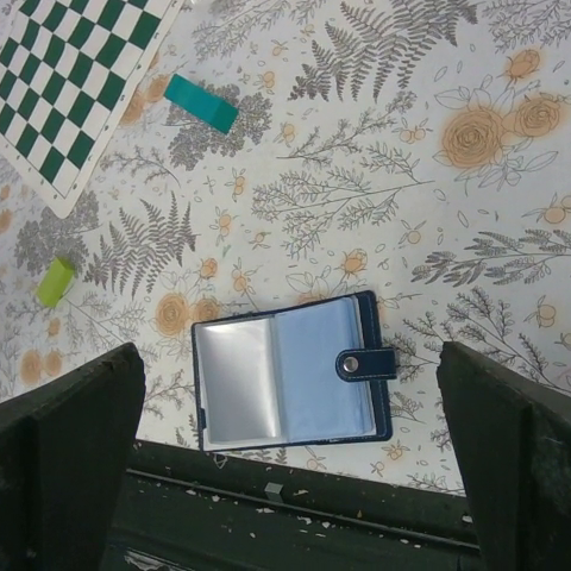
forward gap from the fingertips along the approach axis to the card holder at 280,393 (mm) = 105
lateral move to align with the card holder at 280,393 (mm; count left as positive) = +10
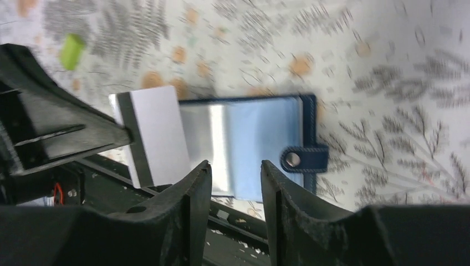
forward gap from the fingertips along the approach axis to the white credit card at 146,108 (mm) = 61
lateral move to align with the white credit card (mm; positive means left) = +74
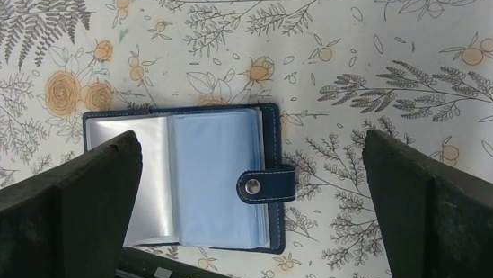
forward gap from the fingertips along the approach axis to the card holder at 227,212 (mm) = 27
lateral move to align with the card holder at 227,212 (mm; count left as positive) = +18
